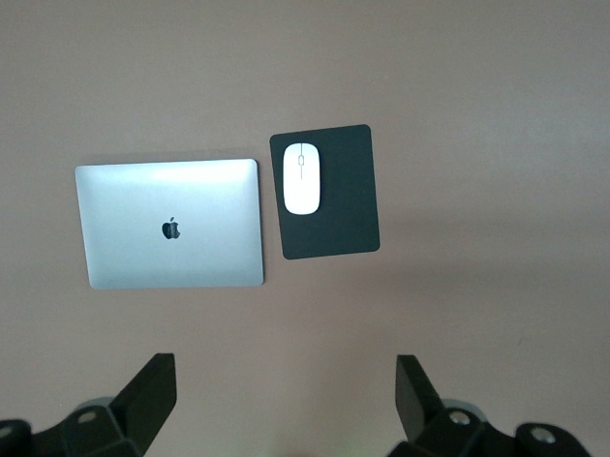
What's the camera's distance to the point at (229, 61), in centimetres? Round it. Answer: 60 centimetres
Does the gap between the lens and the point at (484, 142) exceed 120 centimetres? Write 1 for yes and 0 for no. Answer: 0
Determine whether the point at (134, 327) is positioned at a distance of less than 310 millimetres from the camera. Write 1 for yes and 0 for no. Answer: 0
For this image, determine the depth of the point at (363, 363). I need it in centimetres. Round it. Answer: 66 centimetres
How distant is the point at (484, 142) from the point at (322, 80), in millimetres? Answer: 279 millimetres
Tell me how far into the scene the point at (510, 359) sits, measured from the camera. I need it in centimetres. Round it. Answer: 65 centimetres
